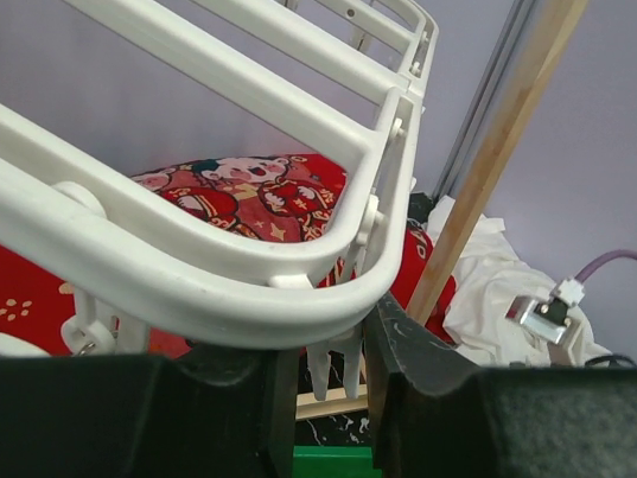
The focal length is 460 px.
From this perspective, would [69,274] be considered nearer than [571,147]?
Yes

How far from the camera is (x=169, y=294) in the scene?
0.248 ft

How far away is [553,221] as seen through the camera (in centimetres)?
85.0

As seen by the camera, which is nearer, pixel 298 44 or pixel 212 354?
pixel 212 354

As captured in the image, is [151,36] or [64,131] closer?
[151,36]

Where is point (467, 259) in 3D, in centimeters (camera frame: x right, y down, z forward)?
(25.5, 3.4, 77.6)

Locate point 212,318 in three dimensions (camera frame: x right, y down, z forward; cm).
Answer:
(-1.7, 1.3, 7.7)

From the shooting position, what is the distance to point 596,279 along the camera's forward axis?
0.799 m

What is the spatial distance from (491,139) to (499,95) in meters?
0.628

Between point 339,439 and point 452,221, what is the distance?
29.3 centimetres

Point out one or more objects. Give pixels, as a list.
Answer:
- hanger [198, 282]

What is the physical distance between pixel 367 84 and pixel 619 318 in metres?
0.777

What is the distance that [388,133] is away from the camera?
16.2 centimetres

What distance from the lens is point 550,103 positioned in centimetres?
81.7

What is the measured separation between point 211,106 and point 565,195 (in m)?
0.635

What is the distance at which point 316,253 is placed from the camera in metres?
0.095

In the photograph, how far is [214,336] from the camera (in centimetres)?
8.1

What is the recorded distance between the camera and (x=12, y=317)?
0.389 meters
